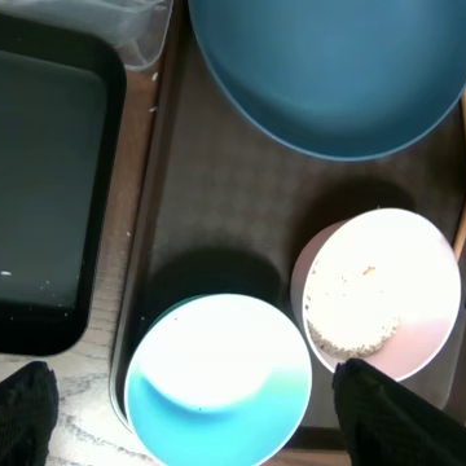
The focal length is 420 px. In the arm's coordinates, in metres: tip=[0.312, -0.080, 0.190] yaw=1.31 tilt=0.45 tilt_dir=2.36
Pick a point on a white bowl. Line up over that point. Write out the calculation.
White bowl: pixel (386, 238)
Spot straight below the gripper: (123, 262)
Error right in the picture ≈ 0.186 m
Error up in the picture ≈ 0.017 m
Picture right, in the arm's axes = (cos(yaw), sin(yaw)) = (cos(1.31), sin(1.31)) = (0.258, 0.966)
Picture up, in the arm's axes = (-sin(yaw), cos(yaw)) = (-0.966, 0.258)
Move = error right × picture right + error up × picture up = 0.186 × (0.258, 0.966) + 0.017 × (-0.966, 0.258) = (0.032, 0.184) m
Target = tip + move = (0.312, -0.080) + (0.032, 0.184) = (0.344, 0.104) m
Distance to move = √(0.032² + 0.184²) = 0.187 m
Lined up before the move (within 0.02 m)? 0.187 ≥ 0.02, so no
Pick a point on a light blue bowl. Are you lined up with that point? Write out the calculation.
Light blue bowl: pixel (342, 71)
Spot straight below the gripper: (123, 262)
Error right in the picture ≈ 0.157 m
Error up in the picture ≈ 0.137 m
Picture right, in the arm's axes = (cos(yaw), sin(yaw)) = (cos(1.31), sin(1.31)) = (0.258, 0.966)
Picture up, in the arm's axes = (-sin(yaw), cos(yaw)) = (-0.966, 0.258)
Move = error right × picture right + error up × picture up = 0.157 × (0.258, 0.966) + 0.137 × (-0.966, 0.258) = (-0.092, 0.187) m
Target = tip + move = (0.312, -0.080) + (-0.092, 0.187) = (0.220, 0.107) m
Distance to move = √((-0.092)² + 0.187²) = 0.208 m
Lined up (within 0.02 m)? 0.208 ≥ 0.02, so no
